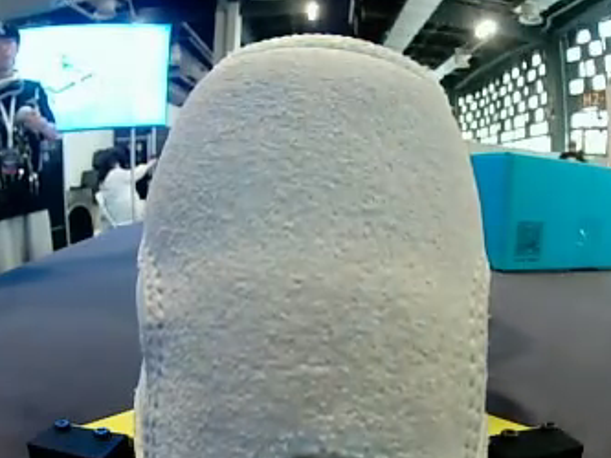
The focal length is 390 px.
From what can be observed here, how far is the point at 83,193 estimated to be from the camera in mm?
3373

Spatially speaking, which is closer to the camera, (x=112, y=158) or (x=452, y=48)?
(x=112, y=158)

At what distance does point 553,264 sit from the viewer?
1.343ft

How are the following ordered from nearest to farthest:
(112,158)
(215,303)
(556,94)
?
(215,303) → (112,158) → (556,94)

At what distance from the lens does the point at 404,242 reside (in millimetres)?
63

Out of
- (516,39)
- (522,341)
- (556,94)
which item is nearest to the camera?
(522,341)

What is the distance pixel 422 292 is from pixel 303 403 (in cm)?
2.6

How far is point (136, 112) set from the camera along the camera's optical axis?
1967 millimetres

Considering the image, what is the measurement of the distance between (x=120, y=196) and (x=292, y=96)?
3954 millimetres

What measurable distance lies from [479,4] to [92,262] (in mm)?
7046

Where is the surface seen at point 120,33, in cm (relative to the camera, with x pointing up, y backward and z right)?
(114.7, -183.6, -105.2)

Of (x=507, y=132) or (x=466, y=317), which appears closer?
(x=466, y=317)

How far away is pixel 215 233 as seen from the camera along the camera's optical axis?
63 millimetres

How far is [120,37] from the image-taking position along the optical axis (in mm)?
1840

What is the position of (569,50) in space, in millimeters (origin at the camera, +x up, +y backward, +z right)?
(3039, -4722, 4247)

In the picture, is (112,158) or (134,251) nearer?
(134,251)

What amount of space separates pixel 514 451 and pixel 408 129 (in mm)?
71

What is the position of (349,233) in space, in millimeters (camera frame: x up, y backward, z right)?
(-1, -61, 7)

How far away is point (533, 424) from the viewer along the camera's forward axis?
0.453 ft

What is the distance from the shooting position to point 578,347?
21.0cm

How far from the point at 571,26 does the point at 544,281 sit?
266.02 inches

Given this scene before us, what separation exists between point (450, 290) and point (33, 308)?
1.157ft

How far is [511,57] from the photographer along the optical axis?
19.762 ft
